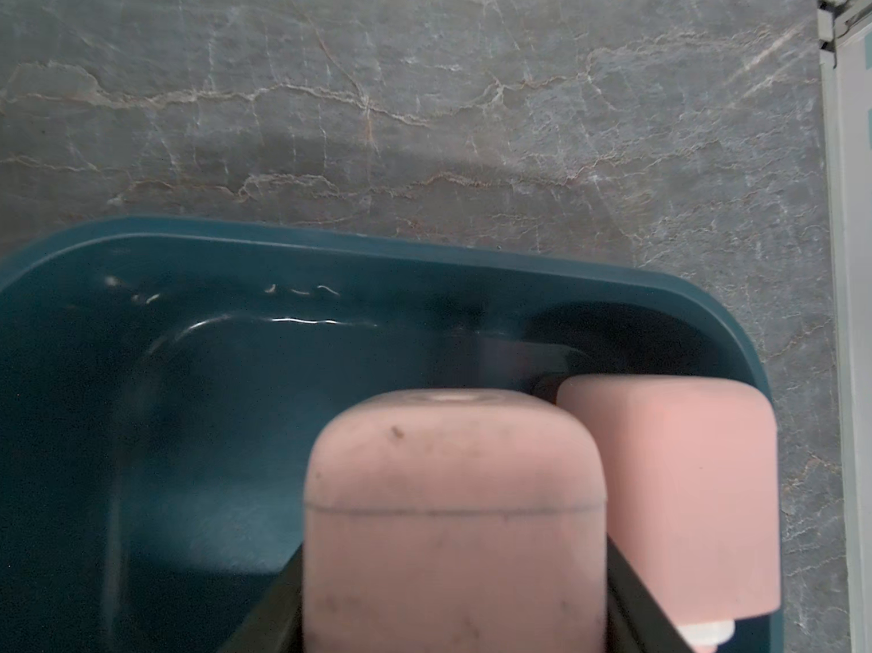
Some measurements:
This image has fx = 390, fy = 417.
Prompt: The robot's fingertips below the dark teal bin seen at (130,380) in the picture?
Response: yes

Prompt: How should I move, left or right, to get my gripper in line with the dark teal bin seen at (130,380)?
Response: left

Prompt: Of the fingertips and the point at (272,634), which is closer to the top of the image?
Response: the fingertips

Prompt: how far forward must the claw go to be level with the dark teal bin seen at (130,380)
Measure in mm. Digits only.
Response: 61

